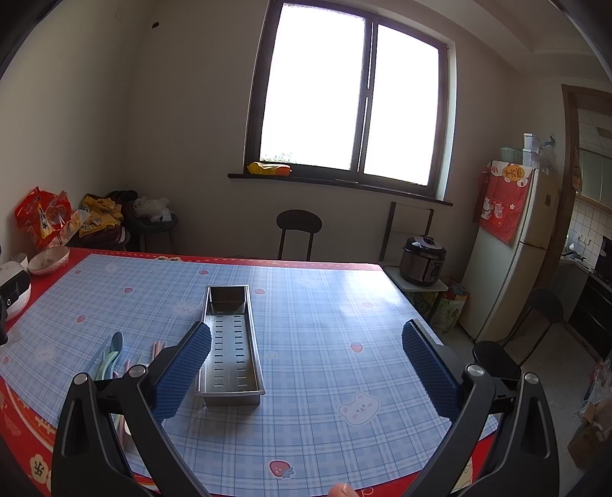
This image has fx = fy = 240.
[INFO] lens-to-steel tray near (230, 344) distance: 40 cm
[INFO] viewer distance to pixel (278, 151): 138 cm
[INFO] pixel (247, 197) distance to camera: 134 cm
